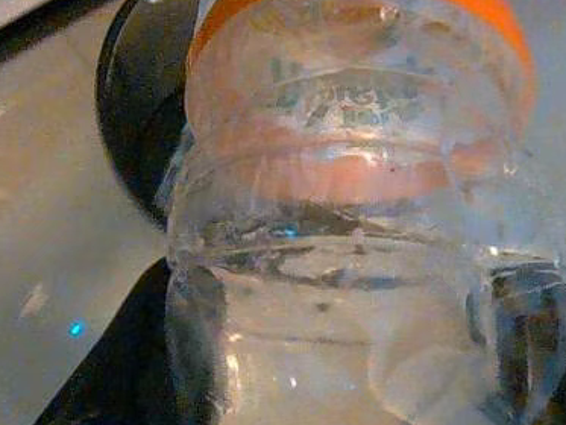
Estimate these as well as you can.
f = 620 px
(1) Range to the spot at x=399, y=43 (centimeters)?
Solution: It's roughly 8.0 centimeters from the lens.
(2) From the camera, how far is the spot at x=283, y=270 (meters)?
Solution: 0.072 meters.
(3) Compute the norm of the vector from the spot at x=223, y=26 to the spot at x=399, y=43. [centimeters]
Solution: roughly 2.6 centimeters
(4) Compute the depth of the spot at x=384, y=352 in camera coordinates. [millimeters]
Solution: I'd say 68 millimeters.
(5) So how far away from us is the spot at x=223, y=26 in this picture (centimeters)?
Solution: Depth: 9.1 centimeters.
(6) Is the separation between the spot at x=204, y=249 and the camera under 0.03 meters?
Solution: Nope.
